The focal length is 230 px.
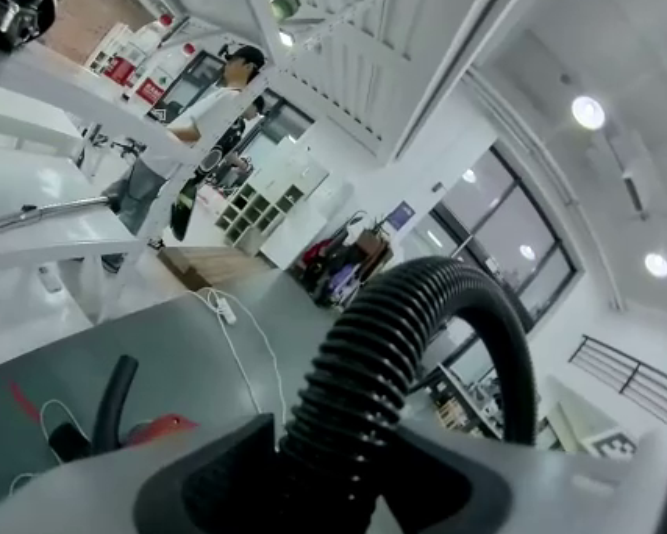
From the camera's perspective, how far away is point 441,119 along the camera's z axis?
3760mm

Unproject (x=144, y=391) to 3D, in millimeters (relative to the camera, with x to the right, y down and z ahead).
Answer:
(-667, 421, 603)

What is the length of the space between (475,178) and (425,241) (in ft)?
5.334

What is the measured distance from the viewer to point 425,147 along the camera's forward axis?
12.496ft

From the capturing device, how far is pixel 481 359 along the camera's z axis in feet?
14.051

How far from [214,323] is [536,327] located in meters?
5.918

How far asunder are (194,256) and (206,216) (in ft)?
6.372

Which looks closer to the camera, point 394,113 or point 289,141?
point 394,113

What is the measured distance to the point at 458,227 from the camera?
13.405 feet

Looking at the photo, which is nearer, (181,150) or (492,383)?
(181,150)

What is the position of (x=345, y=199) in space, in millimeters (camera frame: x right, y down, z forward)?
(201, -1078, 3682)

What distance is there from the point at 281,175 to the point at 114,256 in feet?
8.717

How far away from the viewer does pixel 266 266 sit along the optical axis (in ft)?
10.605

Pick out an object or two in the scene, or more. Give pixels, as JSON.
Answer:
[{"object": "hose", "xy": [385, 355]}]

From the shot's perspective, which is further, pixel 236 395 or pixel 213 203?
pixel 213 203

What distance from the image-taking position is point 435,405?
3.693 meters

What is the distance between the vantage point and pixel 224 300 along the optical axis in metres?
1.427

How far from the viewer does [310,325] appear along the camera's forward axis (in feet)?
7.948
